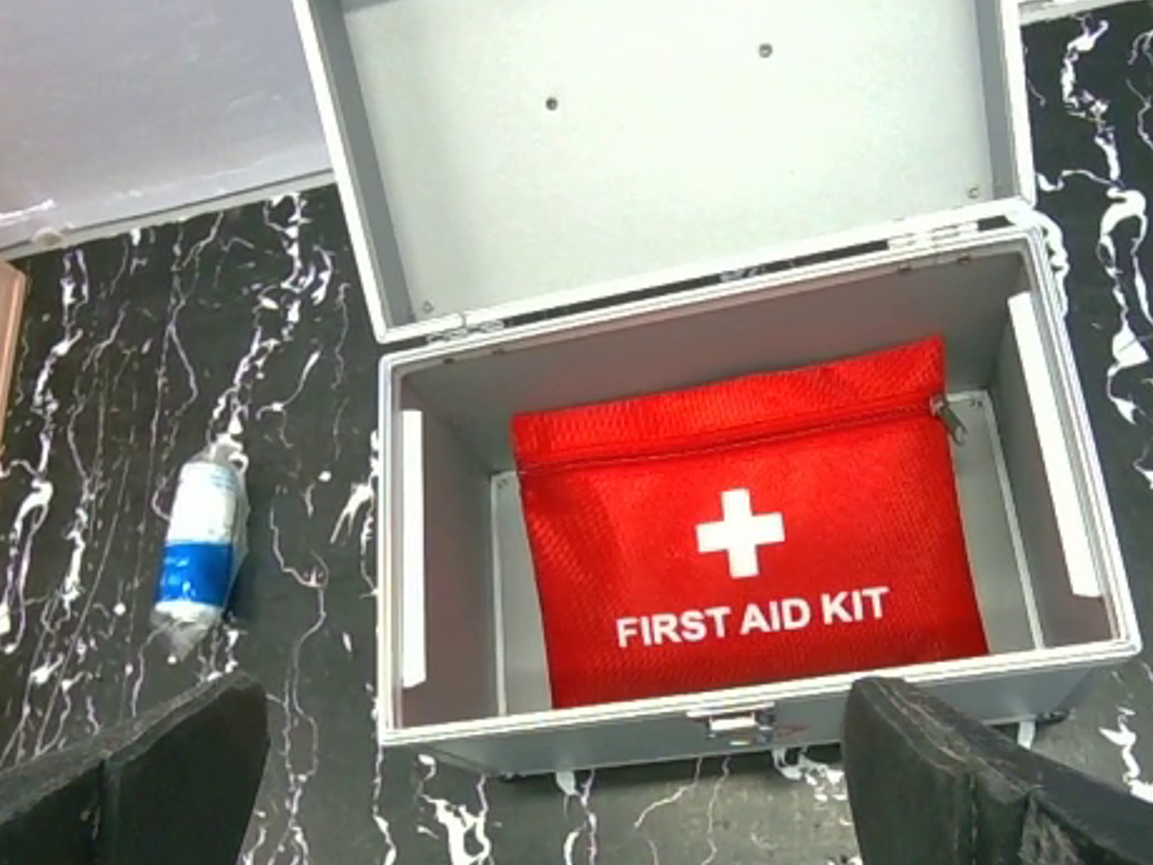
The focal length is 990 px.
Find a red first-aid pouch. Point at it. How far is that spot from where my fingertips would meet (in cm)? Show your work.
Where the fingertips would meet: pixel (552, 692), depth ≈ 14.9 cm
Red first-aid pouch: pixel (758, 527), depth ≈ 41.2 cm
Ahead = object depth − fingertip depth = 41.2 − 14.9 = 26.3 cm
Right of the fingertips ≈ 7.1 cm
Down from the fingertips ≈ -3.9 cm
Total distance = √(ahead² + right² + down²) = √(26.3² + 7.1² + (-3.9)²) = 27.5 cm
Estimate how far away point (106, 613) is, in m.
0.541
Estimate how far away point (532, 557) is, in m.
0.446
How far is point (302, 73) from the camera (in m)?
0.557
